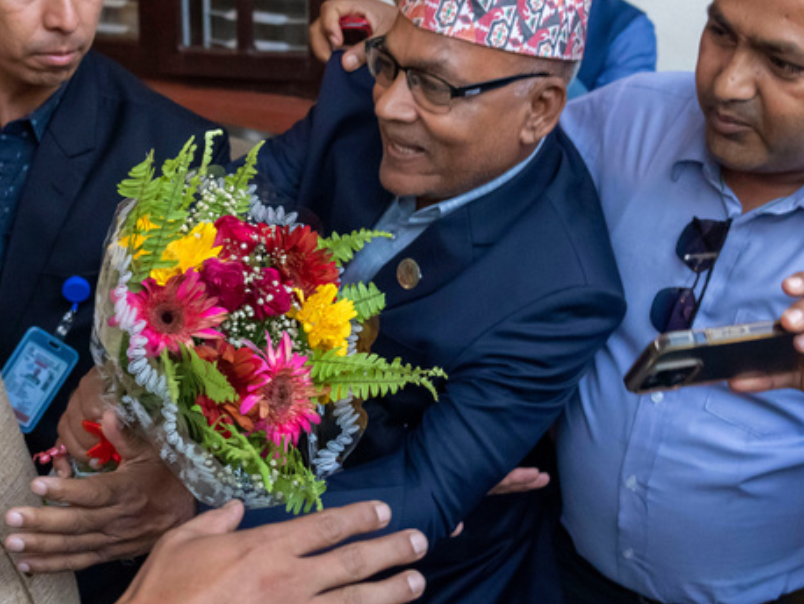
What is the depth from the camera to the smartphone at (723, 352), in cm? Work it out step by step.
Edges: (623, 380), (801, 353)
True size across the line of sight ≈ 14.2 cm
Size in the image = √((801 − 623)² + (380 − 353)²) = 180 px
Focal length ≈ 1200 px
Depth = focal length × true size ÷ size in the image = 1200 × 14.2 ÷ 180 = 94.7 cm
